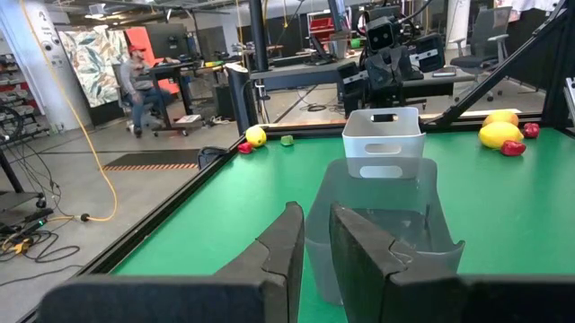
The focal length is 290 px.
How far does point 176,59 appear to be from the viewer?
415.7 cm

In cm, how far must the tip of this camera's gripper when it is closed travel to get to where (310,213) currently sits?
21.1

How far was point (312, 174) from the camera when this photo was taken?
586mm

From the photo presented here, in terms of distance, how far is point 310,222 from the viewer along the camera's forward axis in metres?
0.315

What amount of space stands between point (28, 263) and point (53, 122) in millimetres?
3908

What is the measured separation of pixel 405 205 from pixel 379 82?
23.0 centimetres

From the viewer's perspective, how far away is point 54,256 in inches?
76.63

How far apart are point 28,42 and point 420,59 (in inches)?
234.31

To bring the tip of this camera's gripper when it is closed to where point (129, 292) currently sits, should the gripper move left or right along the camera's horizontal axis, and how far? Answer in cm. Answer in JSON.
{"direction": "left", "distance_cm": 3.0}

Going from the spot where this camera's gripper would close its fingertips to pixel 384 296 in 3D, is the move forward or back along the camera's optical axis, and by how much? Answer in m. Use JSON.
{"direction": "back", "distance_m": 0.051}

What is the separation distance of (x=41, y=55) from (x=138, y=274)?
586.5cm

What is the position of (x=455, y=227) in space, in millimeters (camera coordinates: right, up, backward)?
(216, -83, -378)

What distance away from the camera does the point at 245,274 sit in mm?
58

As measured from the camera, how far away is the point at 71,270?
5.785 ft

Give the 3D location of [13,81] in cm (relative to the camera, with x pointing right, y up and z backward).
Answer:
(-425.7, 128.2, -444.4)

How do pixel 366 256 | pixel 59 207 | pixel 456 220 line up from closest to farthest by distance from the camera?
pixel 366 256, pixel 456 220, pixel 59 207

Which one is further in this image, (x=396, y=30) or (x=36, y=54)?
(x=36, y=54)

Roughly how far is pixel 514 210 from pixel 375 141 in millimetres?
214

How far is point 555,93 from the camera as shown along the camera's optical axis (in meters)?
0.614

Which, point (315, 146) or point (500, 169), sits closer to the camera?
point (500, 169)

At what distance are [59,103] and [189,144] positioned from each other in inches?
110.83

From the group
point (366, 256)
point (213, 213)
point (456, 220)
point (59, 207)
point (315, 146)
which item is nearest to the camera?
point (366, 256)

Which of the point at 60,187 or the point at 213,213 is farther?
the point at 60,187

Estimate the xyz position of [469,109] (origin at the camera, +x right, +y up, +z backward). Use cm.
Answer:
(46.4, 14.3, -74.5)

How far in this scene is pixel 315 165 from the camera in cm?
62.1

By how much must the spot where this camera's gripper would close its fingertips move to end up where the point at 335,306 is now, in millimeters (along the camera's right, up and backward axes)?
(36, -126, -186)

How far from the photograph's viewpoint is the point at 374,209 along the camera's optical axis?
433 mm
